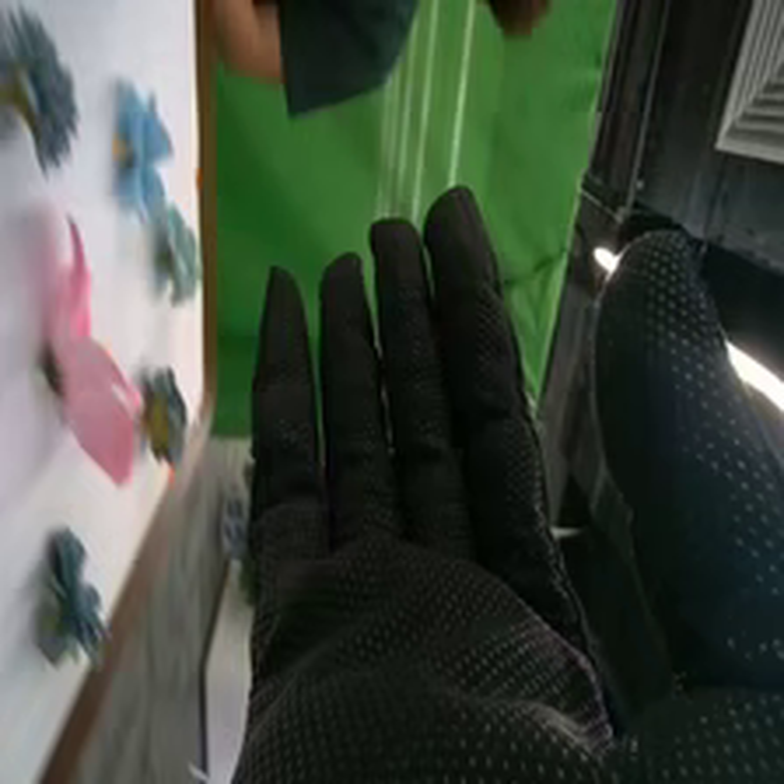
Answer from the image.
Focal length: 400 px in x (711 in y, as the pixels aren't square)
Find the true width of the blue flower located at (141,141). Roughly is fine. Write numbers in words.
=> three centimetres
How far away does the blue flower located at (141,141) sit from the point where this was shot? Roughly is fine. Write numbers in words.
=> twenty-five centimetres
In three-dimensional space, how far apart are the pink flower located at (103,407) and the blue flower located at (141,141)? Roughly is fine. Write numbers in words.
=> eleven centimetres
